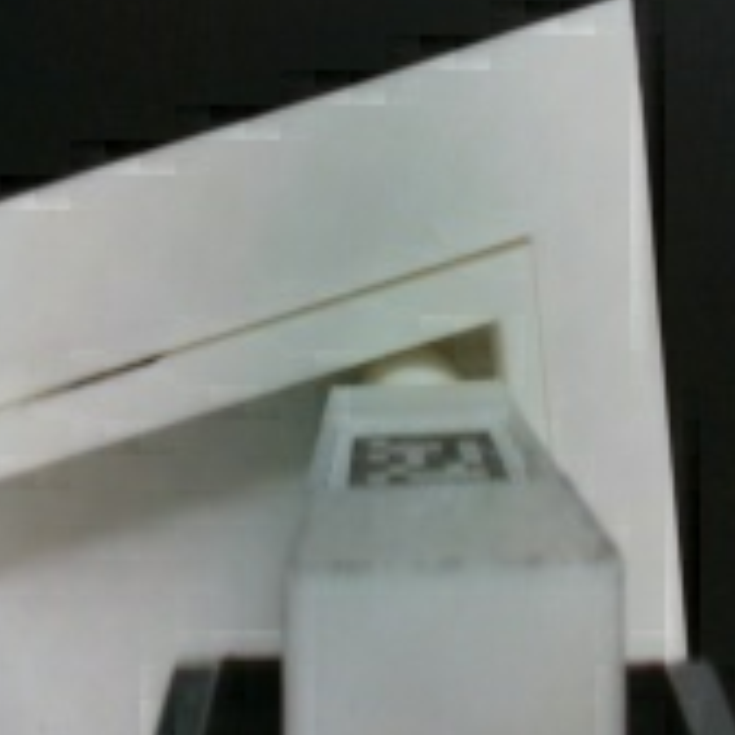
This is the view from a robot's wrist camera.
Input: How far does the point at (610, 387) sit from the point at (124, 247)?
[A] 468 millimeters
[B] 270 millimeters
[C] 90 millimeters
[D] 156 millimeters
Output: C
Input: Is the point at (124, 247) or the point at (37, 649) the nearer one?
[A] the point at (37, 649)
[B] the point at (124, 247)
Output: B
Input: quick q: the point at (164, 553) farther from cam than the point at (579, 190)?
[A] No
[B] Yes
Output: B
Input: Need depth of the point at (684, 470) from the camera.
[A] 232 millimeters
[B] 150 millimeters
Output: B
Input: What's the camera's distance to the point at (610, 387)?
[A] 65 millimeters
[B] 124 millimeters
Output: B
